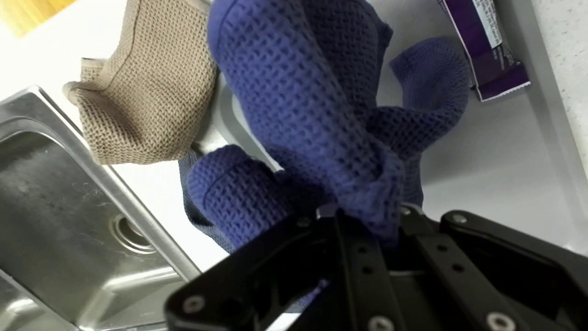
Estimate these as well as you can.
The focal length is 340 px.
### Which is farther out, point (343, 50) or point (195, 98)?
point (195, 98)

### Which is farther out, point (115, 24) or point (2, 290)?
point (2, 290)

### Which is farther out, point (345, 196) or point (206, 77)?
point (206, 77)

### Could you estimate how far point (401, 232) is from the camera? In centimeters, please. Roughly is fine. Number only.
12

